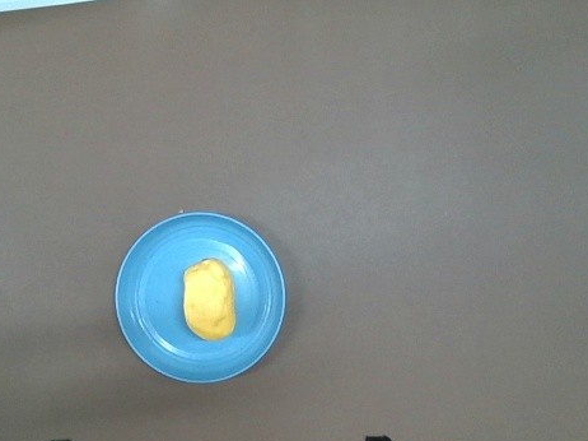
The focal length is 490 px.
Scanned at equal distance, which of the light-blue plate at (149, 296) or the bumpy yellow potato would fill fewer pixels of a time-of-flight sensor's image?
The bumpy yellow potato
Would a positive result for the width of the bumpy yellow potato minus the width of the light-blue plate at (149, 296) indicate a calculation mistake?
Yes
